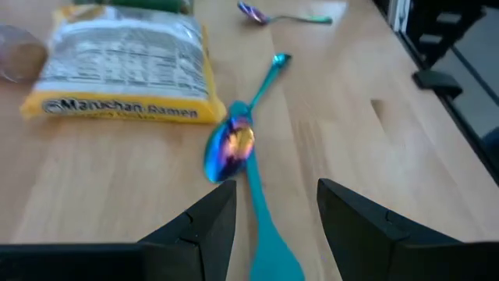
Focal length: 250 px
1. is the iridescent spoon seen at (x=230, y=148) on the left or right of the robot's hand in this shot?
left
2. If the robot picked up the iridescent spoon seen at (x=230, y=148), which way would it have to carry it in the image to reach the teal utensil seen at (x=261, y=211), down or up?
down
3. Does a forward move of 1 inch leave the gripper's fingertips short of the teal utensil seen at (x=261, y=211)?
yes
4. Advancing 2 inches: do the gripper fingertips pass the iridescent spoon seen at (x=230, y=148)?
no
